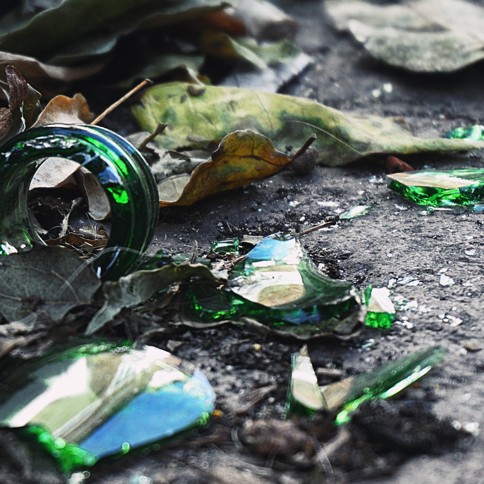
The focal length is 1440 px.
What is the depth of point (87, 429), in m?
0.197
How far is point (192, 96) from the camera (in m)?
0.294
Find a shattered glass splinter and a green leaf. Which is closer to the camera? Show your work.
Shattered glass splinter: at (100, 401), depth ≈ 20.0 cm
Green leaf: at (278, 122), depth ≈ 28.5 cm
Depths: 20.0 < 28.5
Closer: shattered glass splinter
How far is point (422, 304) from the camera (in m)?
0.225
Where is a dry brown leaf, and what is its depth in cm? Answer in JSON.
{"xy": [4, 59], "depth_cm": 28.2}
